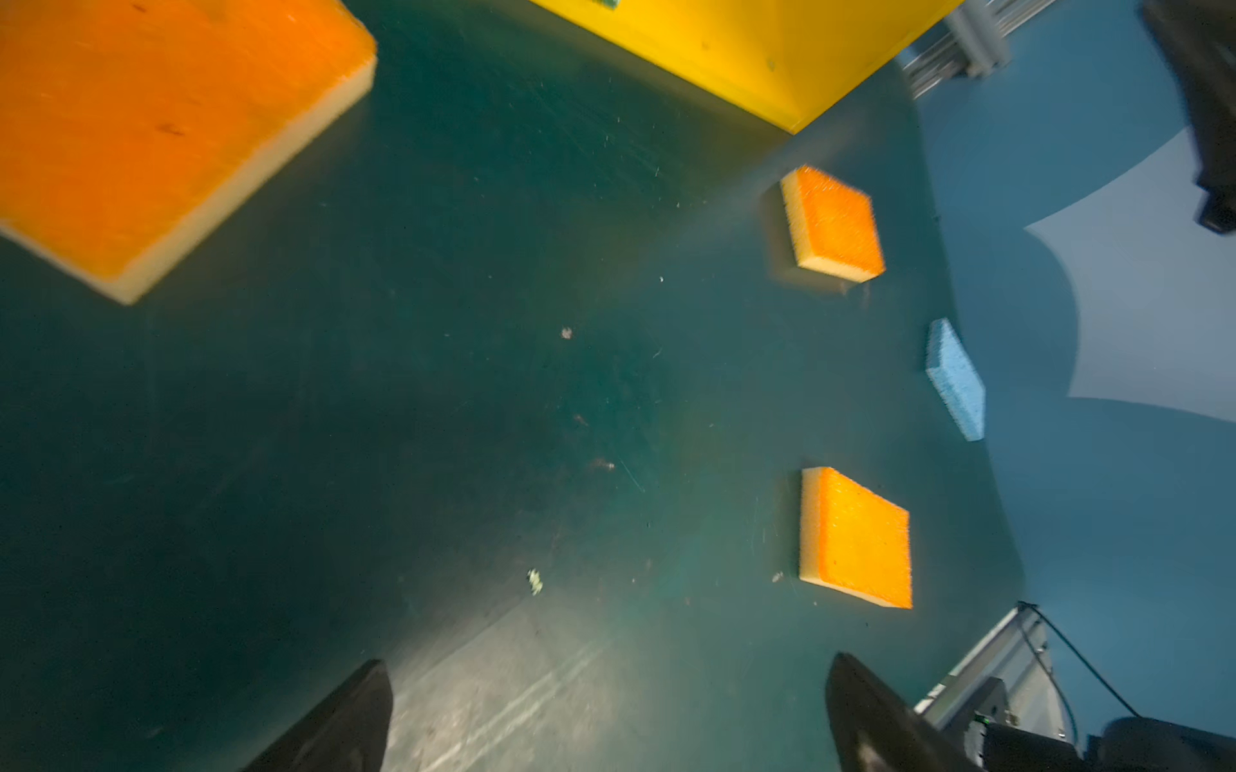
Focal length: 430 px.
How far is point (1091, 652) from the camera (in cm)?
52.9
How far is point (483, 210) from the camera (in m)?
0.188
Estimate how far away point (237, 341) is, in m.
0.133
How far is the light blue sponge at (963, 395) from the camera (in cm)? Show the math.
Physical span ≈ 14.2 cm
Edge pixels: (929, 331), (984, 433)
Apparent span = √((984 - 929)² + (433 - 331)²) = 116 px
Distance = focal length × physical span / apparent span = 430 × 14.2 / 116 = 52.6 cm
